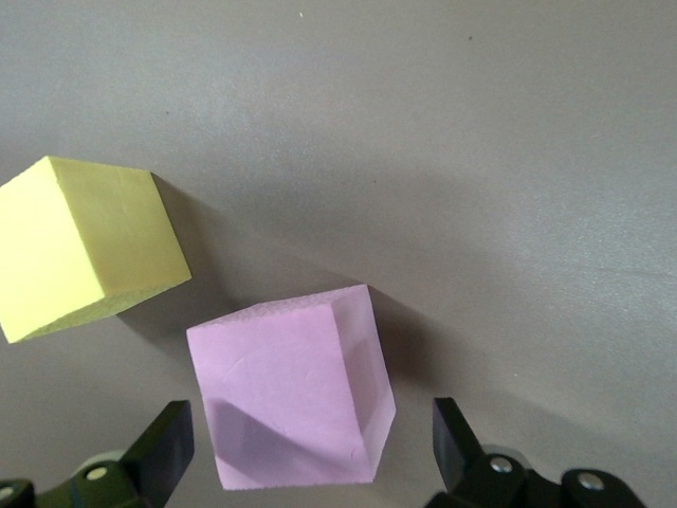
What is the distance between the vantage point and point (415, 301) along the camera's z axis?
0.621 feet

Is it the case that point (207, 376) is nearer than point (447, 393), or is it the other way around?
point (207, 376)

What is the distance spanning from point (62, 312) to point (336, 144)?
5.44 inches

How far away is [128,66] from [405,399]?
22.5 centimetres

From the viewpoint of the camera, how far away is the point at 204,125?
20.9 centimetres

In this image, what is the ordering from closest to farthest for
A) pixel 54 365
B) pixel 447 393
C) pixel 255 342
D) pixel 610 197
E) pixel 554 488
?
pixel 554 488
pixel 255 342
pixel 610 197
pixel 447 393
pixel 54 365

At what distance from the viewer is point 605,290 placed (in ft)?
0.553

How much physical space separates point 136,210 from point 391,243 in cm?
12.4

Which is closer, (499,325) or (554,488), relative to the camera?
(554,488)

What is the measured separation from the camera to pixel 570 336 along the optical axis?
173mm

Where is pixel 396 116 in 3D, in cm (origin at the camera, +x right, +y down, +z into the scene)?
(2.5, -6.3, 18.5)

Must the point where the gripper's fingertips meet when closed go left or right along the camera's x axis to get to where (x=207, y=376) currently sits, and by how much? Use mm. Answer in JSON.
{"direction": "left", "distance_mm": 38}

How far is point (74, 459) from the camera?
252 mm

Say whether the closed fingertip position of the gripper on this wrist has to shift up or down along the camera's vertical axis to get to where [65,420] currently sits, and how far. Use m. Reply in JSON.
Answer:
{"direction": "down", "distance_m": 0.042}

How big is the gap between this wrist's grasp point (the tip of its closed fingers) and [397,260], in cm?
7.3

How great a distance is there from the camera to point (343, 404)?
0.138 m

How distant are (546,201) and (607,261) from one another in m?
0.035

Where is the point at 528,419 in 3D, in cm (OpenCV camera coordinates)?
(8.3, 7.3, 18.0)

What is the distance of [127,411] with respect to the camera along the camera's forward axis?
0.238 m

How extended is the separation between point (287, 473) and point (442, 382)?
0.082 m

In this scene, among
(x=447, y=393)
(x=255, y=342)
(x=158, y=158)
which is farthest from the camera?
(x=158, y=158)

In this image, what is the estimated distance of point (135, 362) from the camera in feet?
0.767

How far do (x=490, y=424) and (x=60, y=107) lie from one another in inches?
11.15

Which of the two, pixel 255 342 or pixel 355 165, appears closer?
pixel 255 342

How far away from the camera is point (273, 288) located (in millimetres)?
207

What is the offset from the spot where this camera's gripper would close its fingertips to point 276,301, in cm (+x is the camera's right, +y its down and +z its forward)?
(-2.2, -3.7, 4.3)

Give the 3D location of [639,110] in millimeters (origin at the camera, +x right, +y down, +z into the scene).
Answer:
(118, -57, 161)
